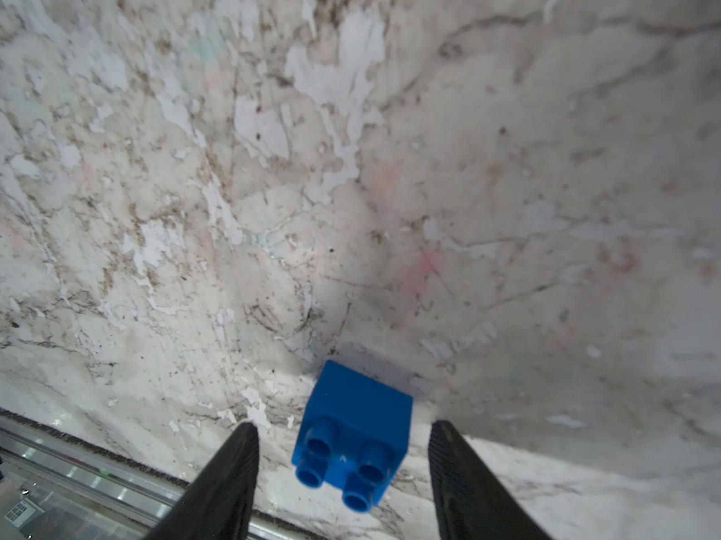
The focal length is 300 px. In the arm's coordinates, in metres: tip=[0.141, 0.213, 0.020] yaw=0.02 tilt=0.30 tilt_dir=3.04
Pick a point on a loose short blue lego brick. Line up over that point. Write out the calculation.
Loose short blue lego brick: pixel (352, 434)
Spot straight below the gripper: (337, 442)
Offset right in the image ≈ 0.005 m
Offset up in the image ≈ 0.008 m
Image right, in the arm's axes = (cos(yaw), sin(yaw)) = (cos(0.02), sin(0.02)) = (1.000, 0.020)
Image up, in the arm's axes = (-sin(yaw), cos(yaw)) = (-0.020, 1.000)
Move = offset right × image right + offset up × image up = 0.005 × (1.000, 0.020) + 0.008 × (-0.020, 1.000) = (0.005, 0.008) m
Goal = tip + move = (0.141, 0.213) + (0.005, 0.008) = (0.146, 0.221) m
Distance to move = √(0.005² + 0.008²) = 0.009 m
Already lined up (within 0.02 m)? 0.009 < 0.02, so yes
